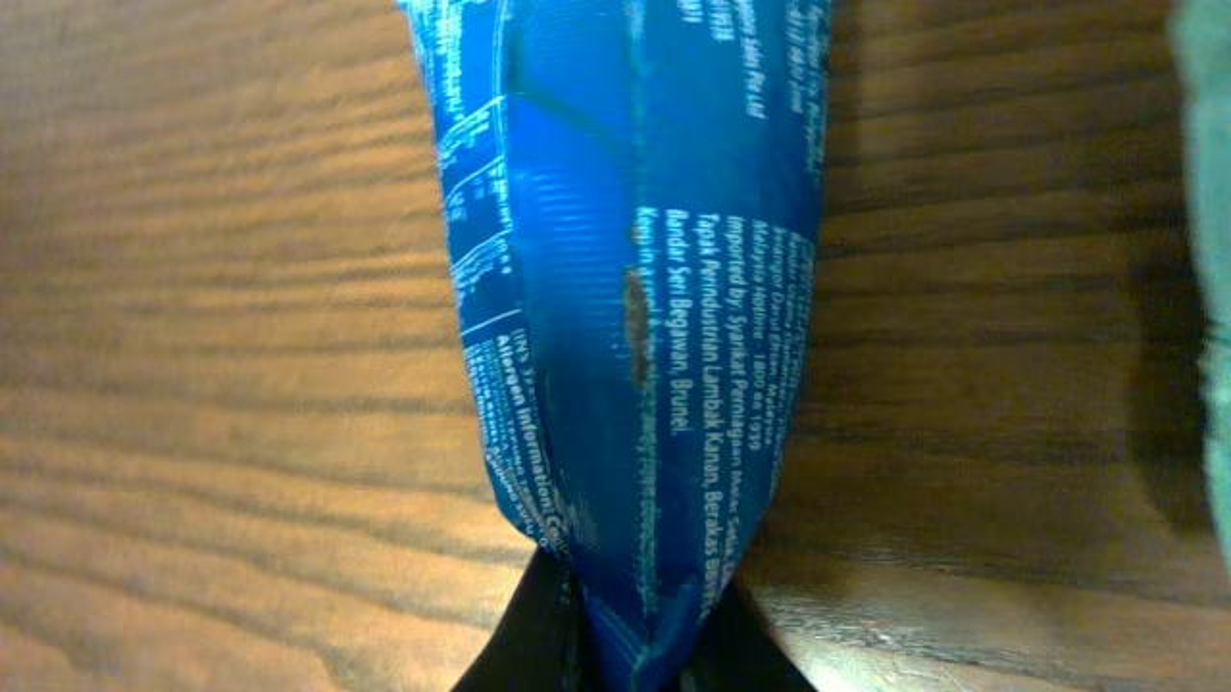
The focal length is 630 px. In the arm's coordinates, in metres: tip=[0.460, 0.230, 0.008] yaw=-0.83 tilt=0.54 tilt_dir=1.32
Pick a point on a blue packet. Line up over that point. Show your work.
Blue packet: pixel (629, 112)
Where the gripper would land: (636, 544)
Gap right in the image: about 0.014 m
Gap up in the image: about 0.055 m
Image right, in the arm's axes = (cos(yaw), sin(yaw)) = (cos(-0.83), sin(-0.83)) = (0.675, -0.738)
Image up, in the arm's axes = (-sin(yaw), cos(yaw)) = (0.738, 0.675)
Move = gap right * image right + gap up * image up = 0.014 * (0.675, -0.738) + 0.055 * (0.738, 0.675) = (0.050, 0.027) m
New position = tip + move = (0.460, 0.230) + (0.050, 0.027) = (0.510, 0.257) m
Length of the move = sqrt(0.050^2 + 0.027^2) = 0.057 m
Lined up already (within 0.02 m)? 0.057 >= 0.02, so no
